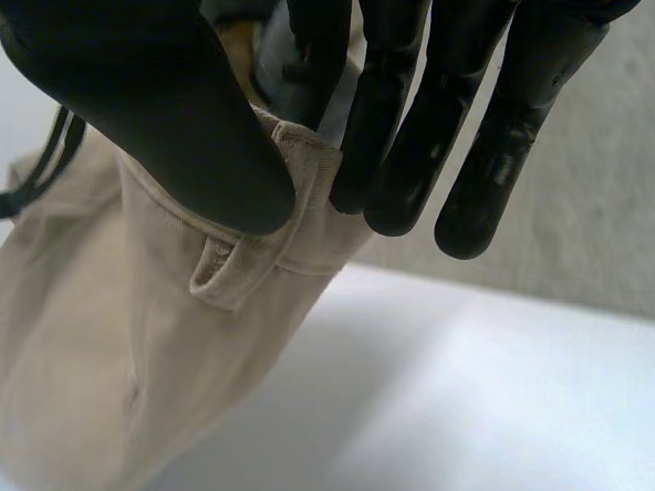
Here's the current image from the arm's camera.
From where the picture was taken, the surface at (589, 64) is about 61 centimetres away.
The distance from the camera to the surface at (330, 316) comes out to 68 centimetres.
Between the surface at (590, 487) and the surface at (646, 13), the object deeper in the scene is the surface at (646, 13).
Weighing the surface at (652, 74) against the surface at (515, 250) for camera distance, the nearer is the surface at (652, 74).
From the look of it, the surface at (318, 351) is 60 centimetres from the camera.
